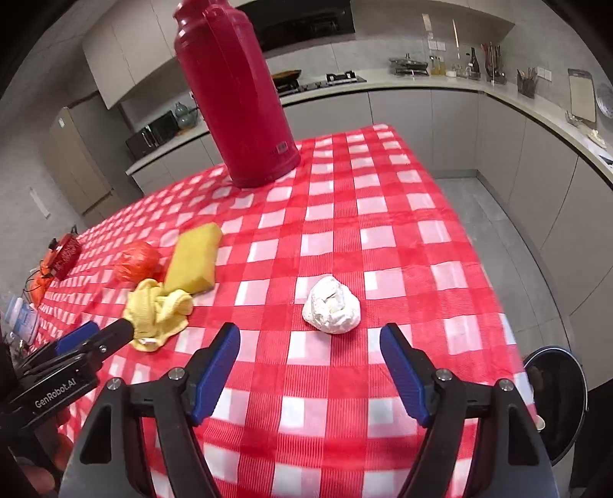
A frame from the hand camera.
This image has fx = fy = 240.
### How far away from the viewer does the checkered table seen at [383, 214] sit, in centimeters? A rough figure will do.
25 centimeters

### Quick one: depth of the white paper wad seen at [332, 305], in centimeters? A rough figure will do.
16 centimeters

### Estimate the camera's range to the spot at pixel [446, 335]. In centimeters, please. A rough figure will do.
15 centimeters

### How far is the spot at pixel [365, 290] from me, looking through this camera, in centimeters? A rough figure will do.
20 centimeters

### depth of the spot at pixel [364, 225]
In centimeters, please. A rough figure will do.
25 centimeters

### What's the distance to the spot at pixel [488, 196] from the camera position, in centimeters? A rough figure will do.
135 centimeters

### I wonder if the spot at pixel [237, 69] is further away from the camera than the spot at pixel [168, 133]. (yes/no)
no

### Is the spot at pixel [417, 140] less than 70 centimeters from the camera? (yes/no)
no

